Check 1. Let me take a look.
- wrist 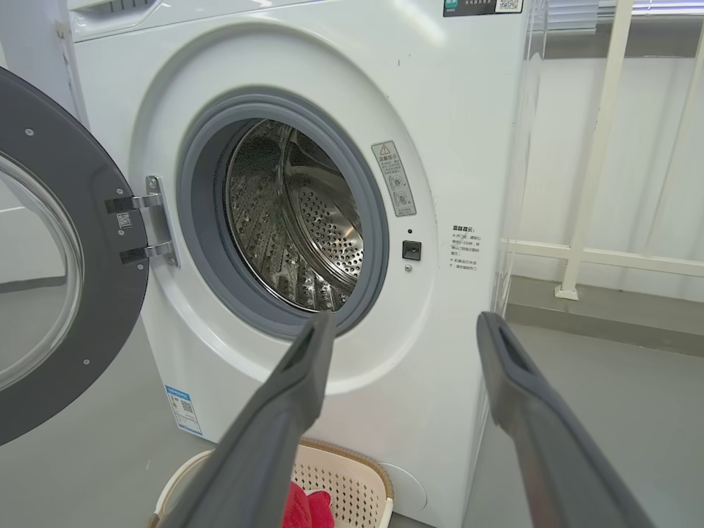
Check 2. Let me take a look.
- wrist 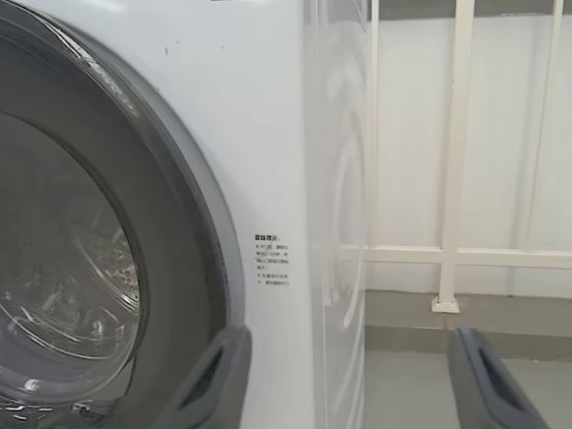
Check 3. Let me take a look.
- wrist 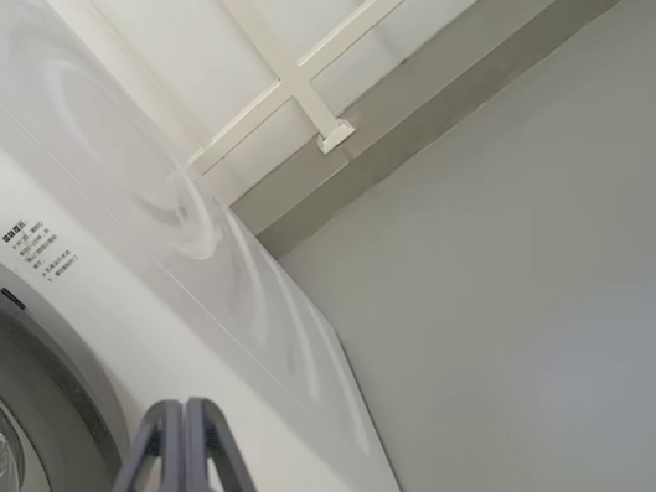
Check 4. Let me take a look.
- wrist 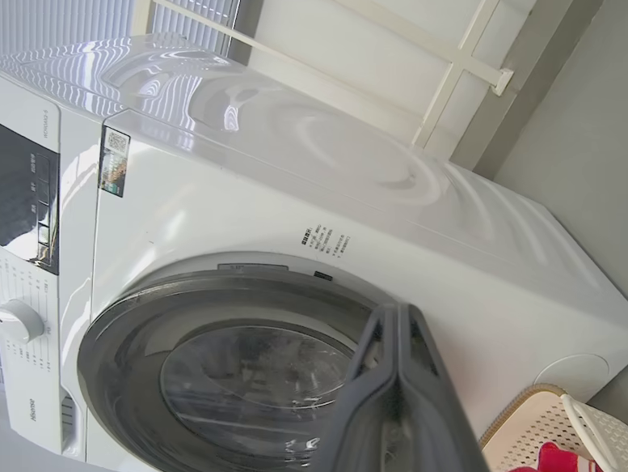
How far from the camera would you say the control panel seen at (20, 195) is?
I'd estimate 46.5 centimeters.
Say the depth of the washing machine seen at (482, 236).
It's roughly 48.0 centimeters from the lens.
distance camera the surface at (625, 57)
About 70.1 centimeters from the camera.
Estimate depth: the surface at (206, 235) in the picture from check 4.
Maybe 44.3 centimeters.
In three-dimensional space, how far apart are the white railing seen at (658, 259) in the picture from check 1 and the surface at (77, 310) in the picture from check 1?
About 131.6 centimeters apart.
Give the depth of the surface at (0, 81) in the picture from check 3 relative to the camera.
Roughly 41.7 centimeters.
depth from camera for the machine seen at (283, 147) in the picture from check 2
41.2 centimeters, roughly.
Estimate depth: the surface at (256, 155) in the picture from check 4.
Somewhere near 45.3 centimeters.
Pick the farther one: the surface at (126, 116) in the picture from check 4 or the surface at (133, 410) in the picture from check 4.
The surface at (133, 410) in the picture from check 4 sits farther back.
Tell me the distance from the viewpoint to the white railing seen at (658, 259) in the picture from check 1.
Looks like 93.7 centimeters.
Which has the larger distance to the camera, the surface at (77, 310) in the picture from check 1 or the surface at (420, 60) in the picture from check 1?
That would be the surface at (77, 310) in the picture from check 1.
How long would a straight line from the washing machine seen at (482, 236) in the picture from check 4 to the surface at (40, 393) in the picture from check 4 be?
About 65.4 centimeters, straight-line.
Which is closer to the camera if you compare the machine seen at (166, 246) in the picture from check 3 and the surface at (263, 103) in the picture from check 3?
Closer: the machine seen at (166, 246) in the picture from check 3
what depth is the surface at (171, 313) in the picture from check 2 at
Around 43.3 centimeters.
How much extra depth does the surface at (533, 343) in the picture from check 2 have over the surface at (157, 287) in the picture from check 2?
Estimated 67.6 centimeters.
